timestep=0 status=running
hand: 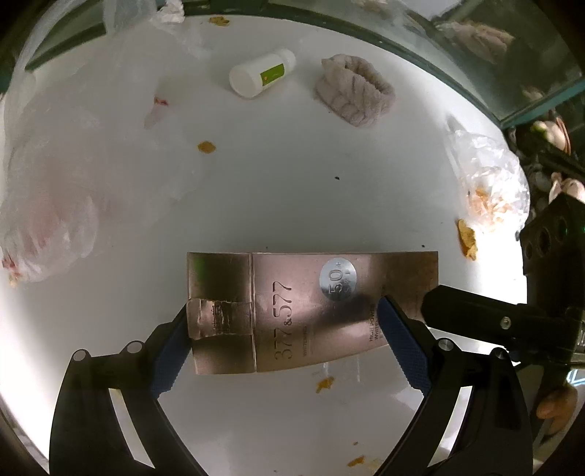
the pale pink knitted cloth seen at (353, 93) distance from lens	16.7 cm
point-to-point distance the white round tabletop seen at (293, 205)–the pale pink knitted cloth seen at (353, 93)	11.8 cm
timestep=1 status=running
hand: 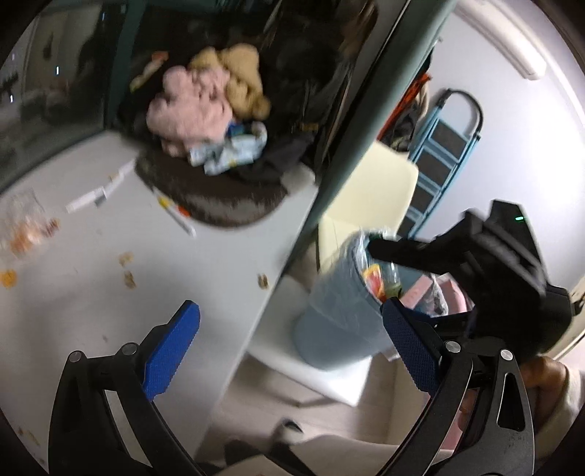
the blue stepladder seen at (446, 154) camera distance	121.9 cm
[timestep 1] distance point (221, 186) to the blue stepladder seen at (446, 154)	151.4 cm
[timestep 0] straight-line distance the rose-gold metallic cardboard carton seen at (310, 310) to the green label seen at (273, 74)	18.5 cm
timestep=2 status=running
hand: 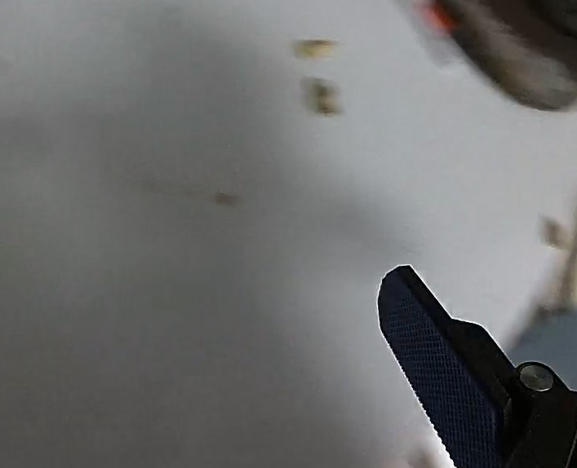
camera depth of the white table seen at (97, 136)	25.9 cm
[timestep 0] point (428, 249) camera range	19.6 cm
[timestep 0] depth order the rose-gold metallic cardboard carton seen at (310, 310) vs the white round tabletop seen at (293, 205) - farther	The white round tabletop
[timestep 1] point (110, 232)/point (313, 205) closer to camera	Point (110, 232)
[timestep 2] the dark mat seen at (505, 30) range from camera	43.8 cm
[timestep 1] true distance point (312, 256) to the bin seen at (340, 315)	103.1 cm
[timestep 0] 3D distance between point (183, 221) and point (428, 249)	21.9 cm
